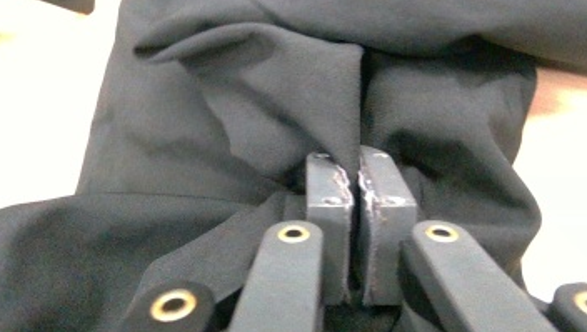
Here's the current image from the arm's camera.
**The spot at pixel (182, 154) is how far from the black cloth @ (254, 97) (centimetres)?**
5.4 centimetres

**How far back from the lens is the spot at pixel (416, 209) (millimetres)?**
75 millimetres

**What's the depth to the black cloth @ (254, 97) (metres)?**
0.112 metres

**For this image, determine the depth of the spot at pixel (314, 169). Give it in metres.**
0.092 metres

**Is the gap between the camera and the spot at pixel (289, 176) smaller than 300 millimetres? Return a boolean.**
True

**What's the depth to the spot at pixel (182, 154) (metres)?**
0.152 metres

